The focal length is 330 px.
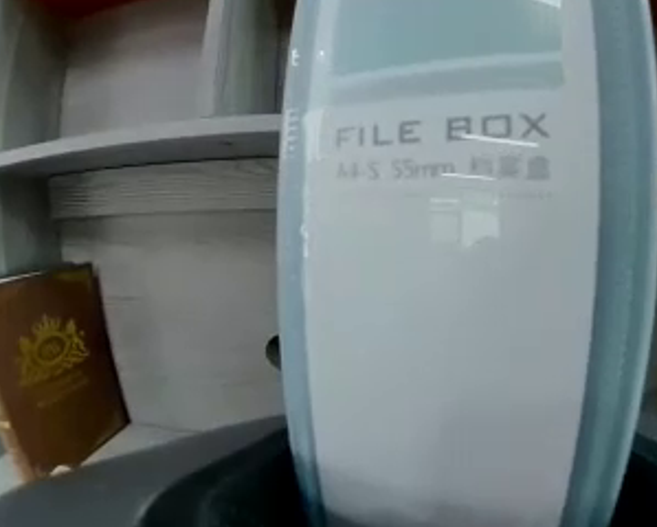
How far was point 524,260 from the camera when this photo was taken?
0.123 feet

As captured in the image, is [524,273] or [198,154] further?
[198,154]

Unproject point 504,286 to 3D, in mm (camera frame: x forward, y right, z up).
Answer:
(39, 23, -3)

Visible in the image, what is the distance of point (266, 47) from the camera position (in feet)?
1.00

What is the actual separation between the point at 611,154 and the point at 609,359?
28 mm

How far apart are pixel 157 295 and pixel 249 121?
0.28 metres

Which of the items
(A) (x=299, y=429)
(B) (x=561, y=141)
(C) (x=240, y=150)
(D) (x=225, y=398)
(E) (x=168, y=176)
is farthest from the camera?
(D) (x=225, y=398)

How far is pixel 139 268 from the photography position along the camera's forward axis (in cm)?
40.8

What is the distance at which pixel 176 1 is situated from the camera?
347 mm

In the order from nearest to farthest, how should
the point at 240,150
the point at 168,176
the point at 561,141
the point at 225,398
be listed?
the point at 561,141, the point at 240,150, the point at 168,176, the point at 225,398

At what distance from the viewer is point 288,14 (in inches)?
12.89

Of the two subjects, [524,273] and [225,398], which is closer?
[524,273]

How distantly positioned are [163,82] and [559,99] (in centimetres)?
44.1

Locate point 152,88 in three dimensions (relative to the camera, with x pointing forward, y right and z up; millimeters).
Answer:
(367, -215, 195)

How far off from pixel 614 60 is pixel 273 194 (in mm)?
338

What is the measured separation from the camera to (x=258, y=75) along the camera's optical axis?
11.60 inches

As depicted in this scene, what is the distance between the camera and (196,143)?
0.26 m

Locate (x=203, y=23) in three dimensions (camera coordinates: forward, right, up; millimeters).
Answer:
(346, -161, 269)

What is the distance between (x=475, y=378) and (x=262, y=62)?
34.5 cm

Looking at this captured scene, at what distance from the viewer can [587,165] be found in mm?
32

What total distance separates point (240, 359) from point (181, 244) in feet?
0.48

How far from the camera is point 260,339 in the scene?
39.8 centimetres

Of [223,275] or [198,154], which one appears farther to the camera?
[223,275]
